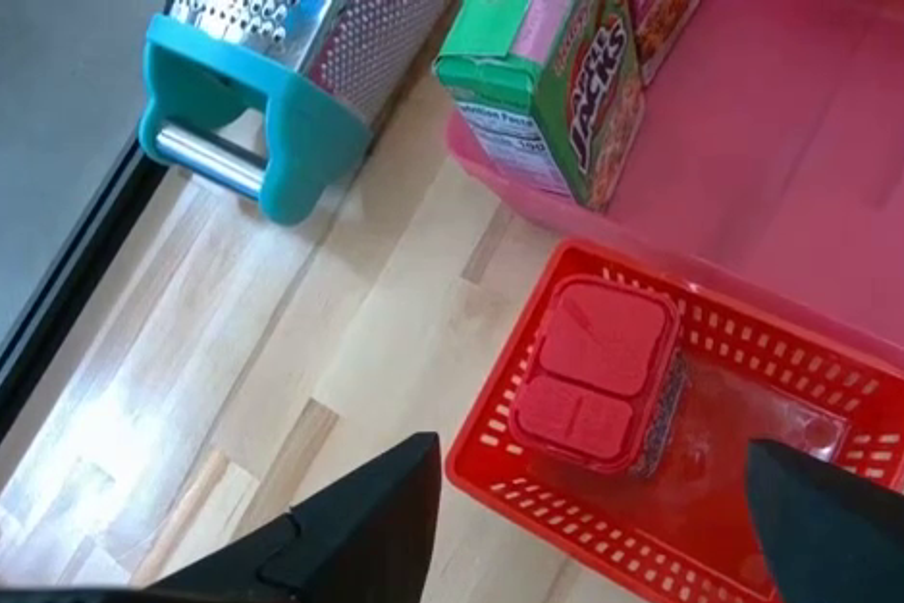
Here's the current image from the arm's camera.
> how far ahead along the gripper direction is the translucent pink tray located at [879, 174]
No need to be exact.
21 cm
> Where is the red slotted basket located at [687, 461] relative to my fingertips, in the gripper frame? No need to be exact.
6 cm to the right, then 9 cm down, then 15 cm forward
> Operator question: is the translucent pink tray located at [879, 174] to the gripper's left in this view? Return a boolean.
false
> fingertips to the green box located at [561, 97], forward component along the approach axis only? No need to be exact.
15 cm
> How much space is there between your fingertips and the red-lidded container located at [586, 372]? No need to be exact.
11 cm
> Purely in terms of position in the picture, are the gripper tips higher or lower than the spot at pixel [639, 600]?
higher
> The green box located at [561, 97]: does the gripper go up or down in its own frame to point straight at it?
up
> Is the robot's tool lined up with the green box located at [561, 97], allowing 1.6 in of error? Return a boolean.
false
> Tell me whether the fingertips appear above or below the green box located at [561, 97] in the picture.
below
